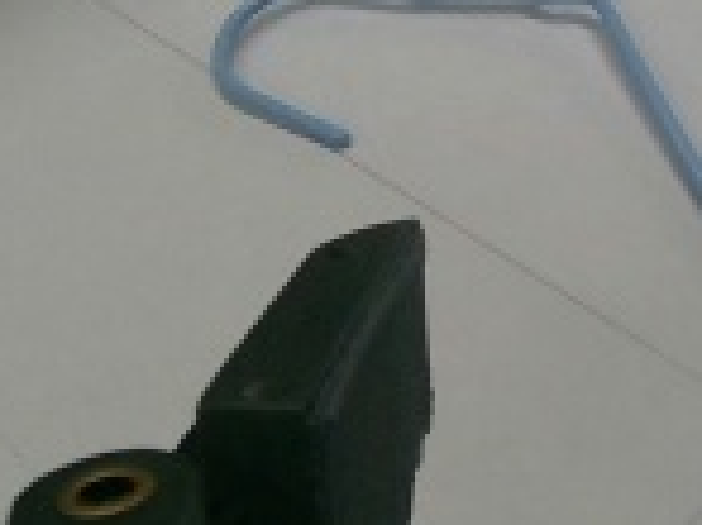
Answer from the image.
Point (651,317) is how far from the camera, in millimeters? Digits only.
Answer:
195
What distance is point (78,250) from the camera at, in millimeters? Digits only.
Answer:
251
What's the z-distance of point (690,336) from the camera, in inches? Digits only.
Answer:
7.5
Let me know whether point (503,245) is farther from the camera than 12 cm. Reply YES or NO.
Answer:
YES
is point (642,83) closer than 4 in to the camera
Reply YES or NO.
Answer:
NO
